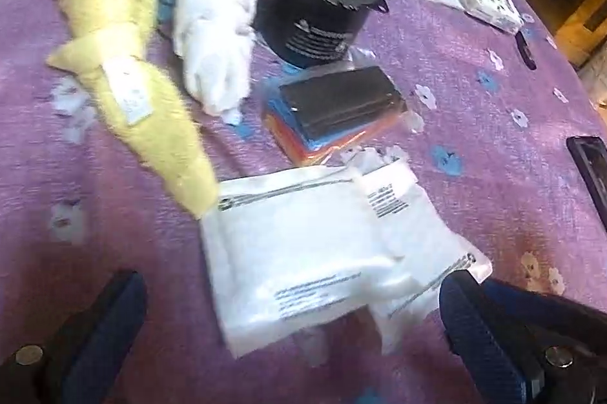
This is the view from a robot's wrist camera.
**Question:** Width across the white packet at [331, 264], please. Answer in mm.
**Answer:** 75 mm.

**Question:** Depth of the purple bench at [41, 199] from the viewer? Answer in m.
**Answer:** 0.149 m.

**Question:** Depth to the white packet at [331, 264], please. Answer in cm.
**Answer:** 14.8 cm.

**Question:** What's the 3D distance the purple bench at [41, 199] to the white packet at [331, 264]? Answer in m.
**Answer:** 0.128 m.

